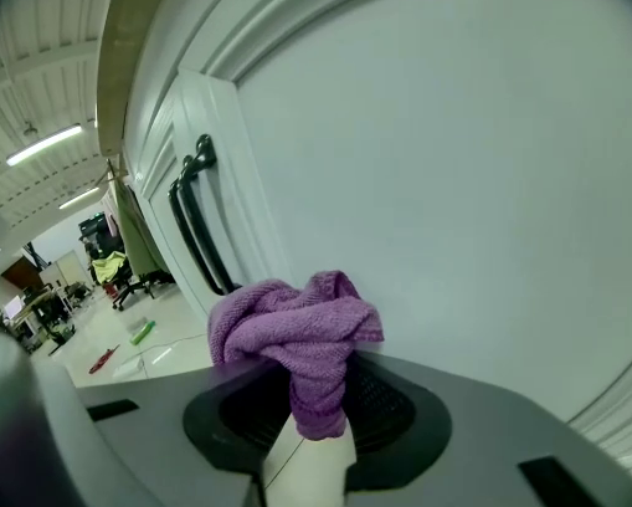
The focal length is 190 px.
Given 100 millimeters, is point x=284, y=142 nearer the camera than that?
Yes.

What's the distance to point x=312, y=398 from the camera position? In mm, please.
~83 millimeters.

Locate a crumpled purple terry cloth and estimate the distance from the camera (mm).
x=297, y=329, 81 millimeters

